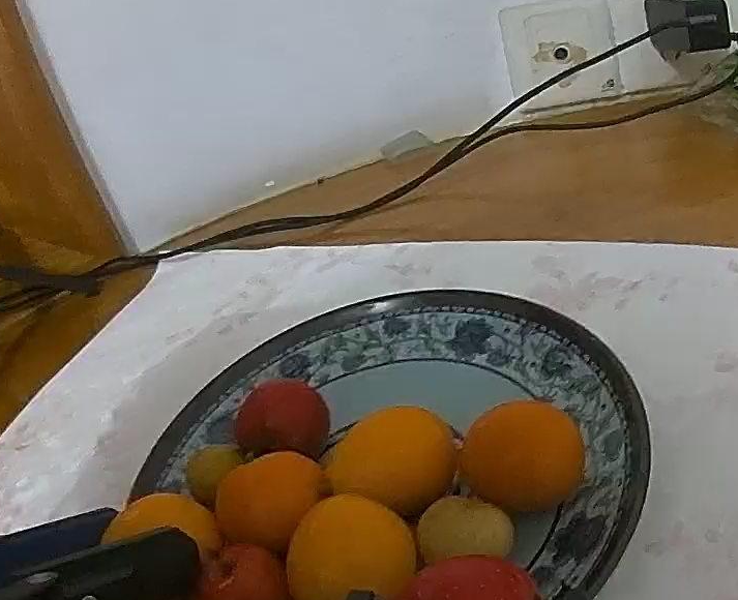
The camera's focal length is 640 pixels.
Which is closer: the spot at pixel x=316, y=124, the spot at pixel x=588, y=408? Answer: the spot at pixel x=588, y=408
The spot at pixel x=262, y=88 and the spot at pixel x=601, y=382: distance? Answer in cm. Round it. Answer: 37 cm
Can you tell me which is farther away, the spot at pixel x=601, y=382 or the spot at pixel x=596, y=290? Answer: the spot at pixel x=596, y=290
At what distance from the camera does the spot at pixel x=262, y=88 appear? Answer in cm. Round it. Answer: 47 cm
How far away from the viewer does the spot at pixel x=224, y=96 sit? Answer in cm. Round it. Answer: 47 cm
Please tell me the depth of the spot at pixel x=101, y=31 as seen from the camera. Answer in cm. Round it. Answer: 42 cm
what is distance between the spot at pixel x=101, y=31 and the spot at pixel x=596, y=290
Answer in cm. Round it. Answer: 40 cm
